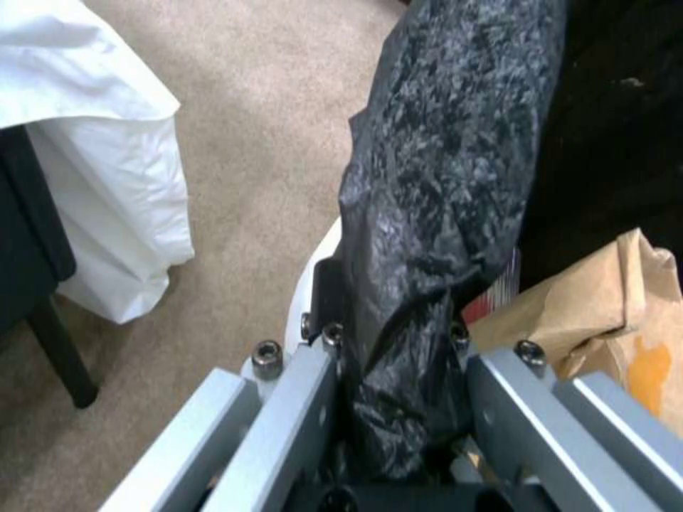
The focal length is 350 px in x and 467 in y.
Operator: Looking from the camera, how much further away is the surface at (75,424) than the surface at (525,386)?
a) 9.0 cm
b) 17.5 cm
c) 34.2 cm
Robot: c
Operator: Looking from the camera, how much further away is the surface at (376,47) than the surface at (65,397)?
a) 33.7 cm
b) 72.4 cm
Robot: b
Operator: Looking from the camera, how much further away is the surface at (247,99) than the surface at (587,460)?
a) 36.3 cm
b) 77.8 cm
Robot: b
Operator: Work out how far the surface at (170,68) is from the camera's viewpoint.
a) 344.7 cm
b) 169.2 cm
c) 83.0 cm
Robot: c
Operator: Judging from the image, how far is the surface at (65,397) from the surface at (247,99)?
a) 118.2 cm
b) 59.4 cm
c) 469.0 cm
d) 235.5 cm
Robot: b
